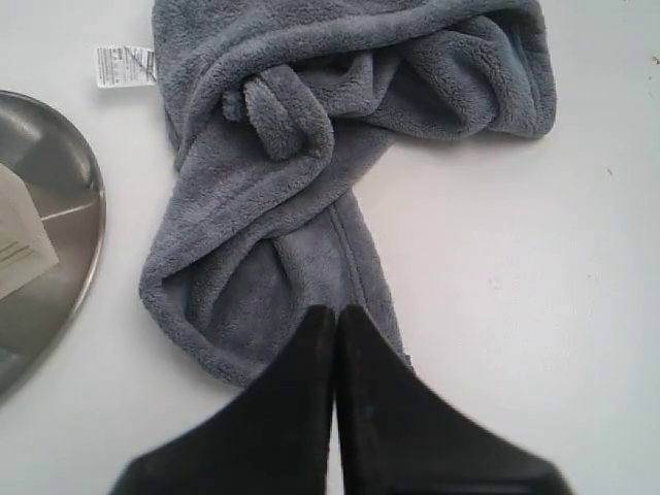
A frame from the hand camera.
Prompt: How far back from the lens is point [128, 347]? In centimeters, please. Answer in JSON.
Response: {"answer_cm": 32.5}

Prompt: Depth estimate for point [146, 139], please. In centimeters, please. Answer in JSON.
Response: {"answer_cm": 38.5}

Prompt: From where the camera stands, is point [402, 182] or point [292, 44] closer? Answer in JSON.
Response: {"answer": "point [292, 44]"}

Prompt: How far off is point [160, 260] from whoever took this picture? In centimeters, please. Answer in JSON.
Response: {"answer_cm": 29.3}

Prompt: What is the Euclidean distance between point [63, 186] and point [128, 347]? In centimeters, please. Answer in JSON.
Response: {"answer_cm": 13.1}

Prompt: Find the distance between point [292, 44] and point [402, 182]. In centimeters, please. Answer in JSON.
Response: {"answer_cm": 11.8}

